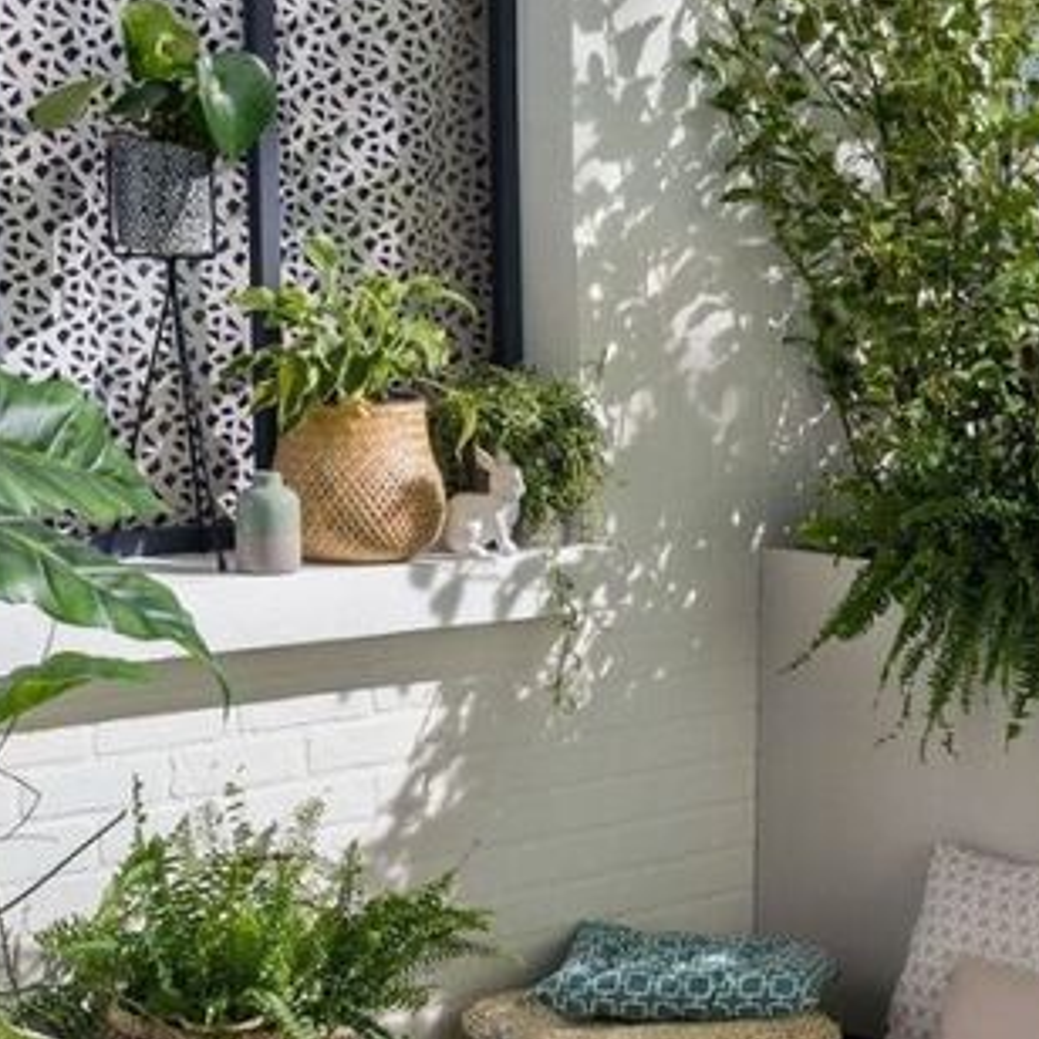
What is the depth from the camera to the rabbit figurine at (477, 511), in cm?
502.0
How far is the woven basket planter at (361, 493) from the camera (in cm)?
484.0
